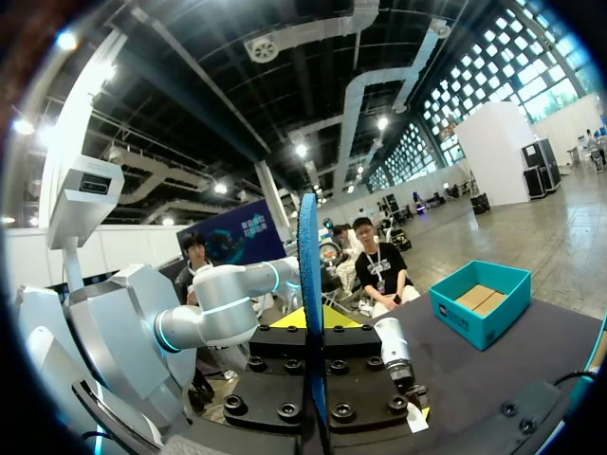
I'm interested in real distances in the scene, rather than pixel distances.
the spot at pixel (346, 269) / the spot at pixel (335, 62) distance = 460 centimeters
lens-to-spot at pixel (202, 98) distance = 302 centimeters
distance from camera to the spot at pixel (295, 152) = 648 centimeters
depth to the spot at pixel (346, 269) = 295 centimeters
the spot at pixel (196, 172) z distance from camera = 525 centimeters
shallower of the spot at pixel (463, 223) and the spot at pixel (335, 62) = the spot at pixel (335, 62)
